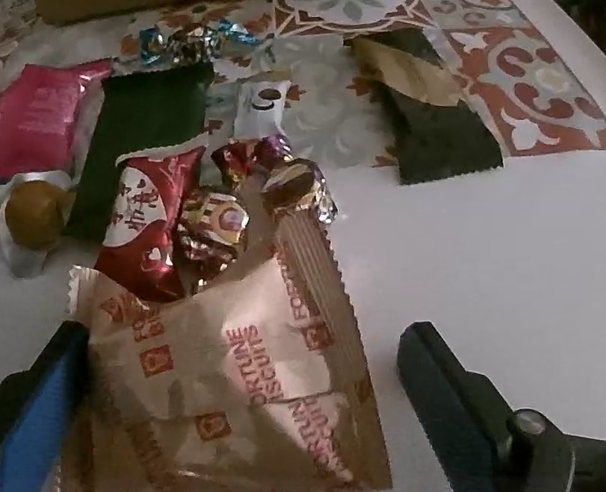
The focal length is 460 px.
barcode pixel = Can't see any barcode.
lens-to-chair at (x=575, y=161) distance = Not in the image.
